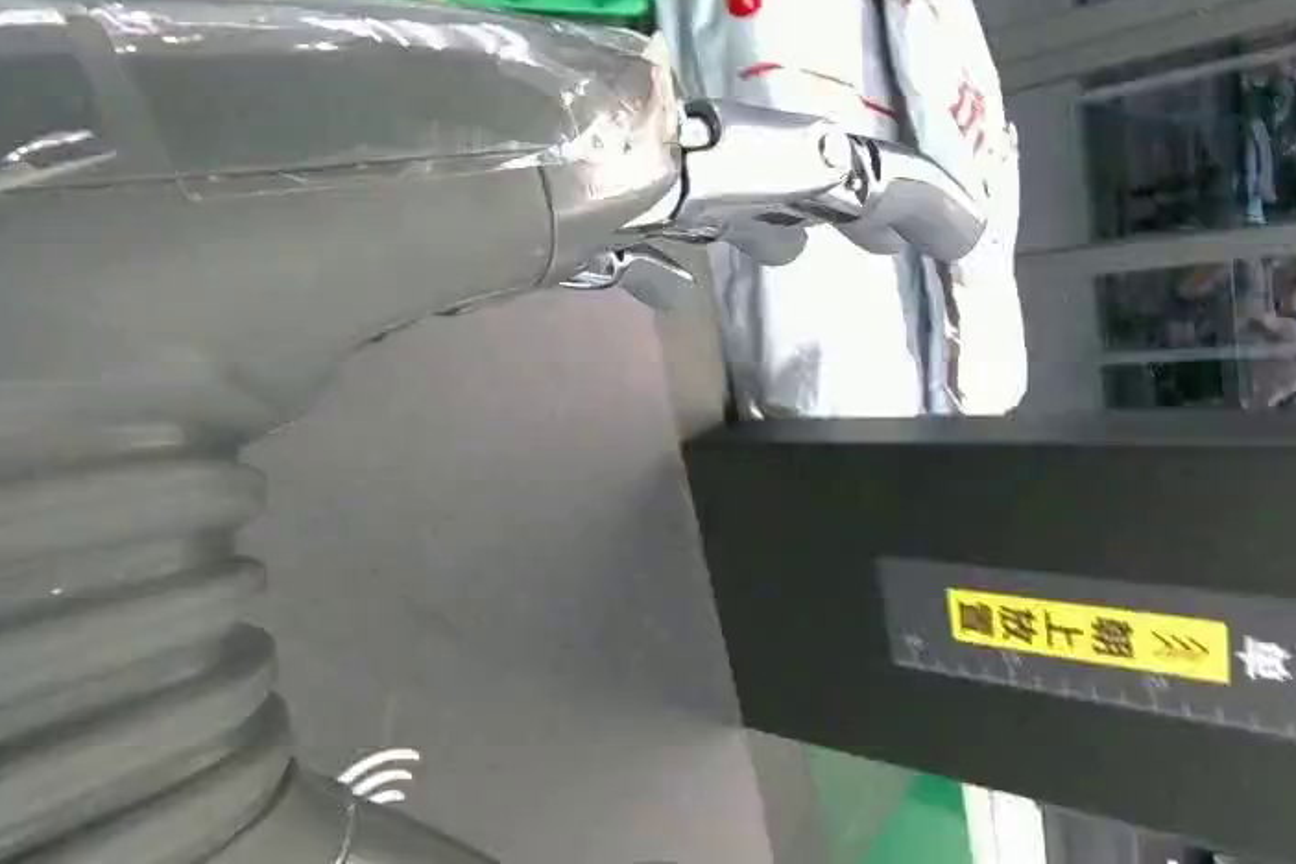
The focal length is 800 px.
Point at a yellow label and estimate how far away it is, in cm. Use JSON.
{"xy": [1095, 634], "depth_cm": 25.6}
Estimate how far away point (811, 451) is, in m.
0.300
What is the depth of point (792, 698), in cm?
34.3
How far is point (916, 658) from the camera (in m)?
0.299
